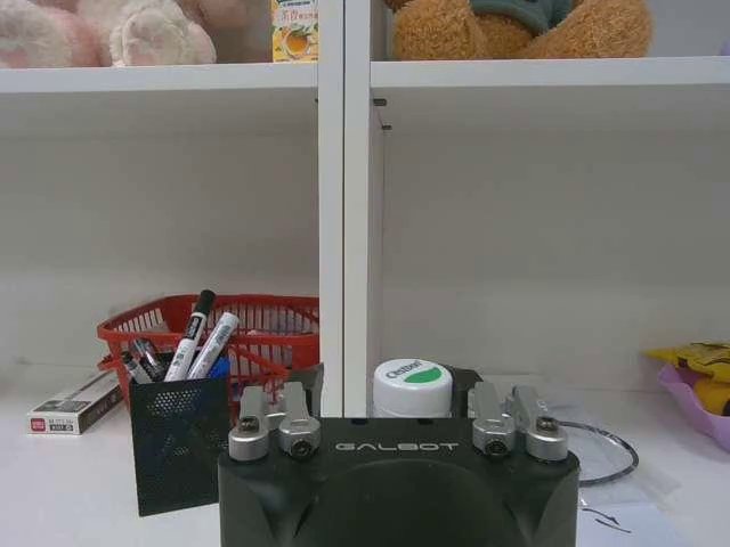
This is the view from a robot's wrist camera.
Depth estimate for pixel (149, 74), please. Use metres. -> about 0.335 metres
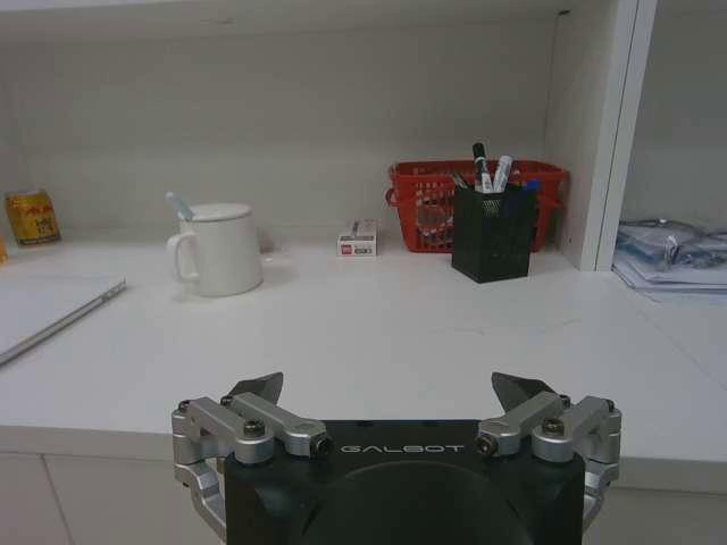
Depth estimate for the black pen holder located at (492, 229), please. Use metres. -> about 0.523 metres
